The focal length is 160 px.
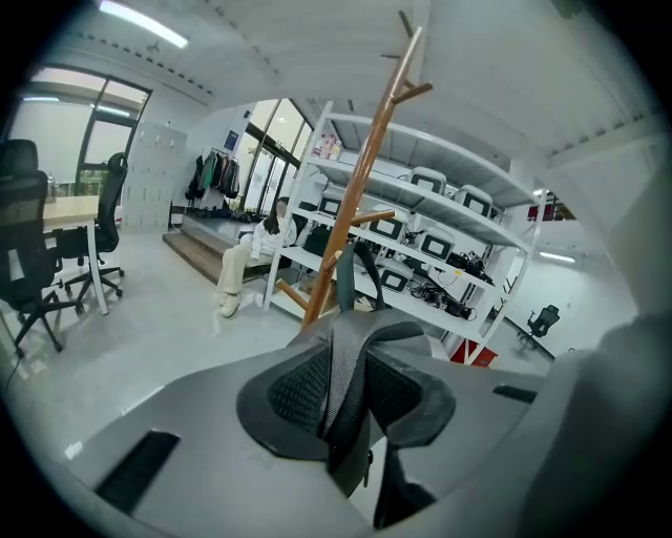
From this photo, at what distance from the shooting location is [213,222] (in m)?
2.886

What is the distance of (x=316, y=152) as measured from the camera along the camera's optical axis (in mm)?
1083

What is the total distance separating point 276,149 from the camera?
4411 millimetres

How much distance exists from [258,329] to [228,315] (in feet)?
0.952

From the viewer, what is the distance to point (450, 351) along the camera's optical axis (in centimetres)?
141.3

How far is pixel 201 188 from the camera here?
242.2 cm

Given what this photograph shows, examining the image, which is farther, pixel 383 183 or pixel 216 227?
pixel 216 227

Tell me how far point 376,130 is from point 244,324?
58.88 inches

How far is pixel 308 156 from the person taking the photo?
107.7cm

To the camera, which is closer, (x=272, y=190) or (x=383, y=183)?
(x=383, y=183)

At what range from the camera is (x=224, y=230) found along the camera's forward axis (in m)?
2.654

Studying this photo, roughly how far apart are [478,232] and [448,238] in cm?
40.3

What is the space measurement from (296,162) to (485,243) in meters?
6.689

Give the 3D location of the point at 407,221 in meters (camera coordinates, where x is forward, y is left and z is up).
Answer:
(1.113, -0.515, 0.349)

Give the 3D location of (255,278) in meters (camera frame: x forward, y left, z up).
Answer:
(1.904, 1.081, -0.150)

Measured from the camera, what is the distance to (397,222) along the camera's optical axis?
3.628 feet

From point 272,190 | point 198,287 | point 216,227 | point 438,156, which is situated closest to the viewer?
point 438,156
